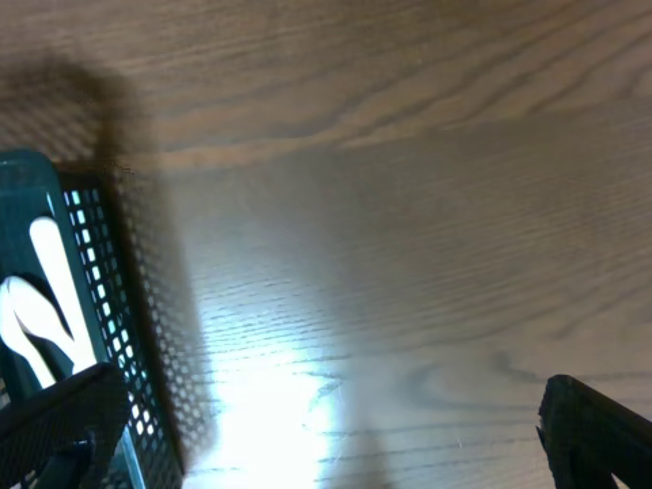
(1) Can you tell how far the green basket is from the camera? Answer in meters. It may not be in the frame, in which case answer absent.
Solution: 0.292 metres
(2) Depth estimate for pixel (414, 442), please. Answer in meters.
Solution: 0.367 metres
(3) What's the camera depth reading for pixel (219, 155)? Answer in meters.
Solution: 0.323 metres
